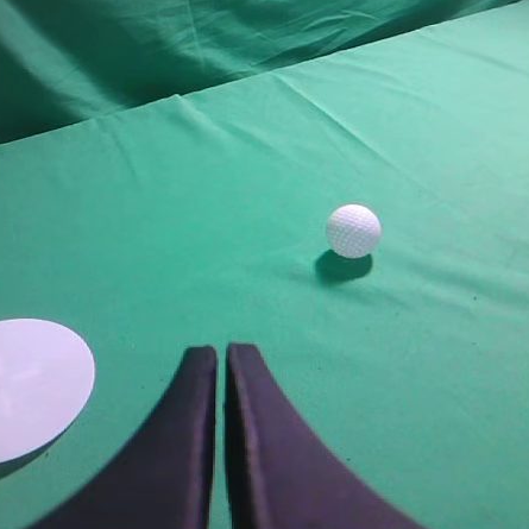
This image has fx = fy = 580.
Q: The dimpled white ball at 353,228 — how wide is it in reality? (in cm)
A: approx. 3.9 centimetres
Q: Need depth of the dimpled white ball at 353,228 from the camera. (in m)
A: approx. 0.421 metres
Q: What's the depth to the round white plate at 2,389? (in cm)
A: approx. 38.0 centimetres
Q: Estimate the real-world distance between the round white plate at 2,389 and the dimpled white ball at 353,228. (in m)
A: approx. 0.262 metres
